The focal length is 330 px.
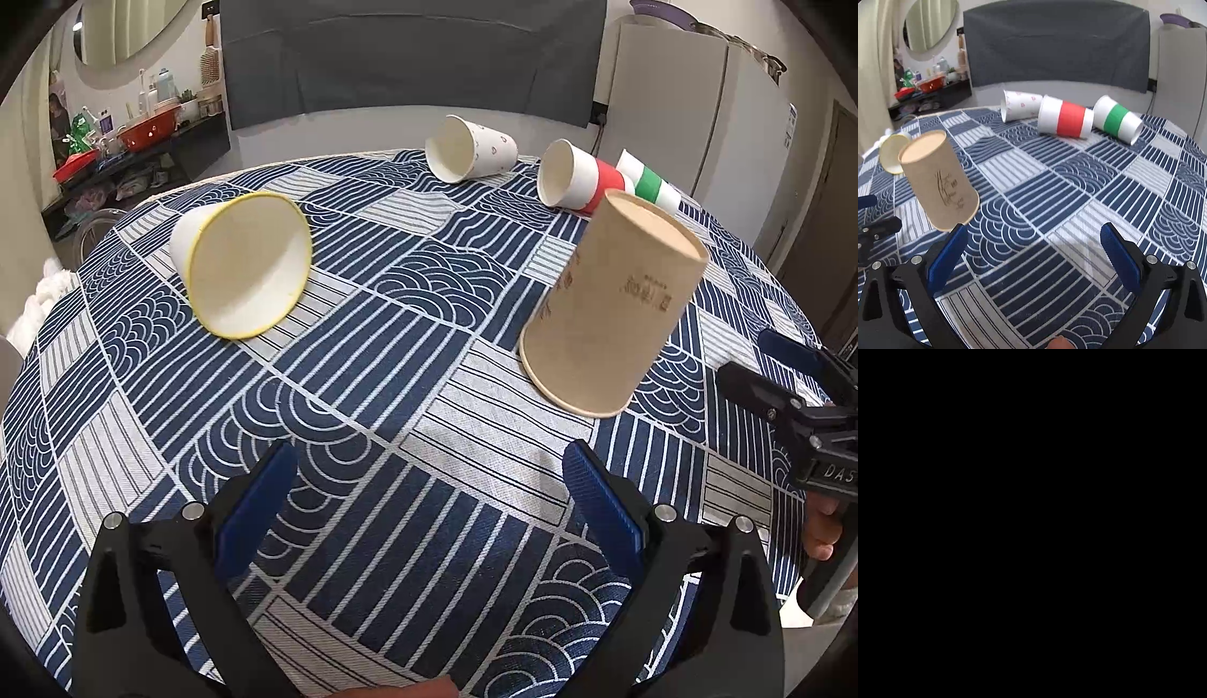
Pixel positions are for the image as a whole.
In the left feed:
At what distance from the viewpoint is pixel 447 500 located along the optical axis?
0.12 metres

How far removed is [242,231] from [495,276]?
0.15m

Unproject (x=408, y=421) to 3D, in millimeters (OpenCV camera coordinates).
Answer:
(-8, 30, 138)

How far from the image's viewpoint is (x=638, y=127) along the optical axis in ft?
2.31

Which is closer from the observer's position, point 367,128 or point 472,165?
point 472,165

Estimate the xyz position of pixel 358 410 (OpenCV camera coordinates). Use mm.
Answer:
(-30, 26, 139)

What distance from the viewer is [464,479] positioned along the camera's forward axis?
12.2 cm

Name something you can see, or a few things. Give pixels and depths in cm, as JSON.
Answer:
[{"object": "brown paper cup", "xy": [612, 307], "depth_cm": 10.8}, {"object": "patterned tablecloth", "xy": [408, 376], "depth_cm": 15.3}, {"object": "yellow-rimmed white cup", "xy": [245, 262], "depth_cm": 15.3}]

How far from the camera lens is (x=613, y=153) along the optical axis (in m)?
0.85

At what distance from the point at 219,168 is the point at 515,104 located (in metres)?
0.96

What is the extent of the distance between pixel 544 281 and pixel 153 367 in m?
0.25

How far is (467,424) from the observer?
0.453 feet

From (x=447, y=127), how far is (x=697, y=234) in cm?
37.2

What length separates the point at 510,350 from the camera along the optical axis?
6.60 inches

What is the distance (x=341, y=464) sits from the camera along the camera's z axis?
12.2 centimetres

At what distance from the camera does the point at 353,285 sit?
19.6 centimetres

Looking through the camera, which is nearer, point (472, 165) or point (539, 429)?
point (539, 429)

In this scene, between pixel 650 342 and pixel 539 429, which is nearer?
pixel 650 342
